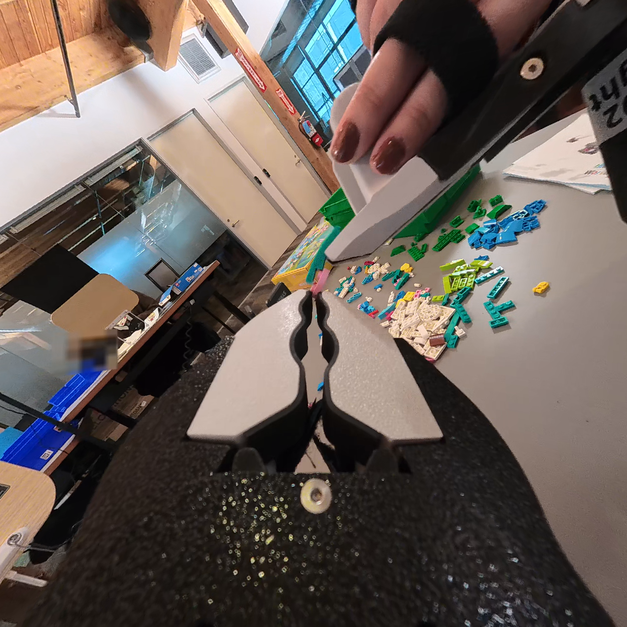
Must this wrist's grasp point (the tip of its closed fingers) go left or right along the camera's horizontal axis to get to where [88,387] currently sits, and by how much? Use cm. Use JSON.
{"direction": "left", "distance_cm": 133.7}

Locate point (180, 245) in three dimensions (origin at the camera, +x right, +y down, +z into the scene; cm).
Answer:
(-189.0, -96.0, 372.7)

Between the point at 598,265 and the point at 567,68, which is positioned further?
the point at 598,265

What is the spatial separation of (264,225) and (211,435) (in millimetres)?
4754

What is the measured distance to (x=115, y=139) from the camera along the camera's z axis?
3270 mm

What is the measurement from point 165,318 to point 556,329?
1719 millimetres

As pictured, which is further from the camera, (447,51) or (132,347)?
(132,347)

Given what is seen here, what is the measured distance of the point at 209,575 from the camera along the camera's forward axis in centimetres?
4.0

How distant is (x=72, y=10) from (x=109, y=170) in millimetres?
1482

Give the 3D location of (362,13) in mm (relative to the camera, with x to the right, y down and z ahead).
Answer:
(22, -135, 118)

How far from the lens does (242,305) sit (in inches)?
162.76

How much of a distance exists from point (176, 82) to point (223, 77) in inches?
30.22

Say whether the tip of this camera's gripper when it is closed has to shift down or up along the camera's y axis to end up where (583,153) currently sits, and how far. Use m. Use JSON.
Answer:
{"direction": "up", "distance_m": 0.210}

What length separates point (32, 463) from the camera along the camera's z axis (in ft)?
4.37

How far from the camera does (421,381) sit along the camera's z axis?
7.8 centimetres

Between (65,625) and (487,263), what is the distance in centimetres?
40.8

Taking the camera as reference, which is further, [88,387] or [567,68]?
[88,387]

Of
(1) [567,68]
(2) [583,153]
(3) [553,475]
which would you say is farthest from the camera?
(2) [583,153]

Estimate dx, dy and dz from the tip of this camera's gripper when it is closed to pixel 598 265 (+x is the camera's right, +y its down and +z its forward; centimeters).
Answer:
(27.4, -3.7, 10.9)

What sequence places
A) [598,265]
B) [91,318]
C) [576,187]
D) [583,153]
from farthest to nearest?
[91,318] → [583,153] → [576,187] → [598,265]

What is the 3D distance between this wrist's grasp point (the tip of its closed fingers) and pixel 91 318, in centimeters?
170.4

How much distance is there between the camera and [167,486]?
5.4 centimetres

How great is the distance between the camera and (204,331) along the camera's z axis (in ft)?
6.12

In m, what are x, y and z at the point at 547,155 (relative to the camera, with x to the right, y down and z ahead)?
(0.366, -0.247, 0.411)

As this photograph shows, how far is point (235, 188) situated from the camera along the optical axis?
166.32 inches

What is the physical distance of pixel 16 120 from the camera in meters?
2.74

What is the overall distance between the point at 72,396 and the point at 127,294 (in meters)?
0.74
